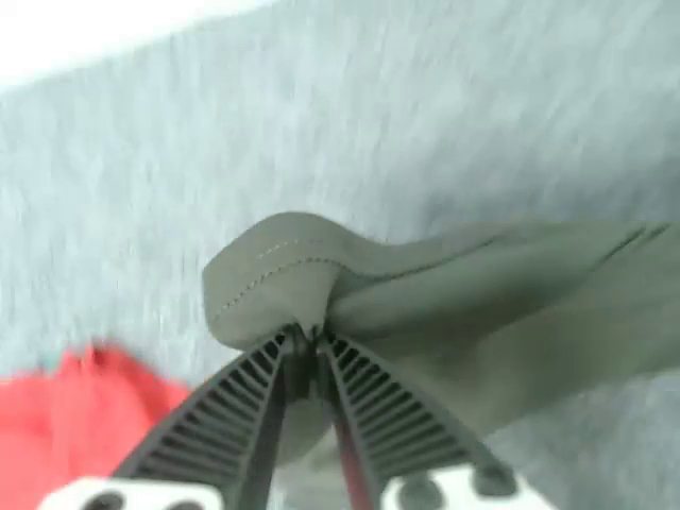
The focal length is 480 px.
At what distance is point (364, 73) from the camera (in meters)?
0.36

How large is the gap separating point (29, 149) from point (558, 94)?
0.41 meters

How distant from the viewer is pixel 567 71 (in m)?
0.33

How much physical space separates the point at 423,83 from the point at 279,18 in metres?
0.13

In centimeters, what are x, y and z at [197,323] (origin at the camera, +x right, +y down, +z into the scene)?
(-9.8, 4.7, 33.1)

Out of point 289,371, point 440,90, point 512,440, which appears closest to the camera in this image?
point 289,371

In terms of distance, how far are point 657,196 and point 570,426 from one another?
15.2 cm

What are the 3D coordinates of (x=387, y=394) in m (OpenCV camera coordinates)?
(0.010, 0.030, 0.102)

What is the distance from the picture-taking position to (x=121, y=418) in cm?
28.9

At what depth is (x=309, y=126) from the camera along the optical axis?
0.36 metres

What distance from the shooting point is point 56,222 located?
0.38 meters

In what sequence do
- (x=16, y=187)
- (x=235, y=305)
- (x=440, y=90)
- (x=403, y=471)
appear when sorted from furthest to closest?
(x=16, y=187), (x=440, y=90), (x=235, y=305), (x=403, y=471)

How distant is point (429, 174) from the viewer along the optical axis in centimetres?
33.0

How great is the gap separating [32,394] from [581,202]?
368 mm

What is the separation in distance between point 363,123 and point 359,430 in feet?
0.95

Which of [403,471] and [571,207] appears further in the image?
[571,207]

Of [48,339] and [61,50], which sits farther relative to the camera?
[61,50]

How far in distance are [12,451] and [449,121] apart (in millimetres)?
344

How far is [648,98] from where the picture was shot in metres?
0.32

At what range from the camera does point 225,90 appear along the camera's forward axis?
378 mm

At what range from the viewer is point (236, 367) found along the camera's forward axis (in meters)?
0.11

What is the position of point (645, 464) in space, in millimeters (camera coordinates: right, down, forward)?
(168, 114, 261)
